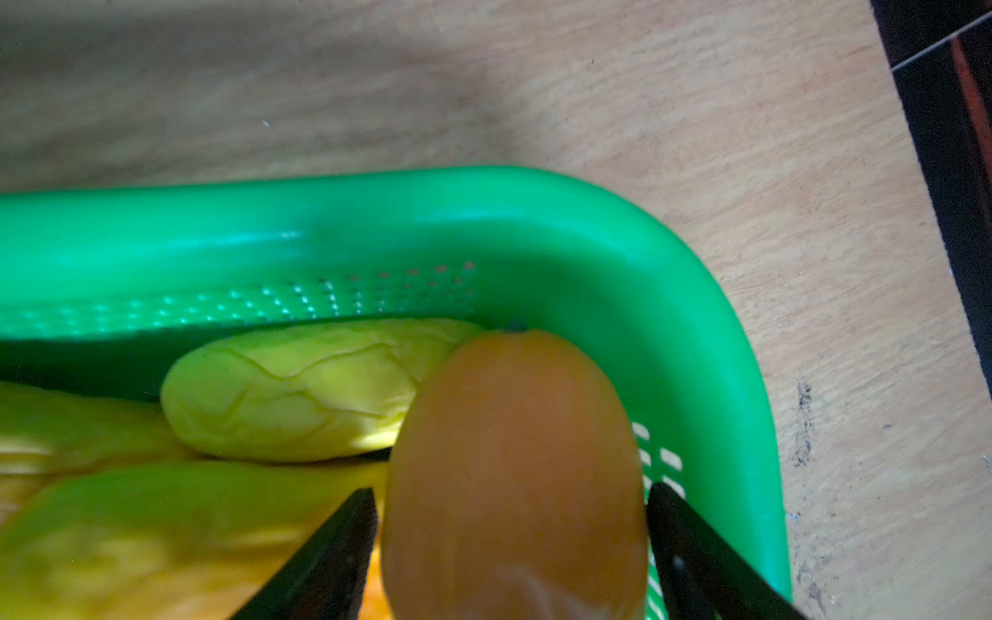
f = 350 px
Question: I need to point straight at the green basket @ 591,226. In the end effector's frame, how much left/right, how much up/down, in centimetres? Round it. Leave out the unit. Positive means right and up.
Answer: [2, 7]

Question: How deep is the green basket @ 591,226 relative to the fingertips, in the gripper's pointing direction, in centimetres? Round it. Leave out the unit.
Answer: 2

